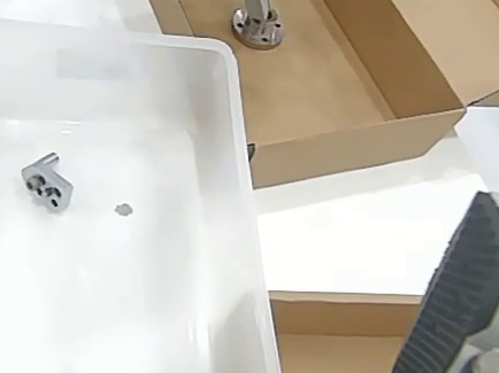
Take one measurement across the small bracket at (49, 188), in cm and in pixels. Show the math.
Physical span ≈ 4.4 cm
Opposite edges: (37, 161), (60, 211)
Span in pixels = √((60 - 37)² + (211 - 161)²) = 55 px
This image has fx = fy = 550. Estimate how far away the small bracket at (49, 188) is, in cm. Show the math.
Distance = focal length · physical span / span in pixels = 550 · 4.4 / 55 = 44.0 cm
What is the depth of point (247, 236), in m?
0.337
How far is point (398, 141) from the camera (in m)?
0.484
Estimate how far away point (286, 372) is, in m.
0.380
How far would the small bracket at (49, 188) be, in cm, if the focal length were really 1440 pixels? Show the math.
Distance = focal length · physical span / span in pixels = 1440 · 4.4 / 55 = 115.2 cm
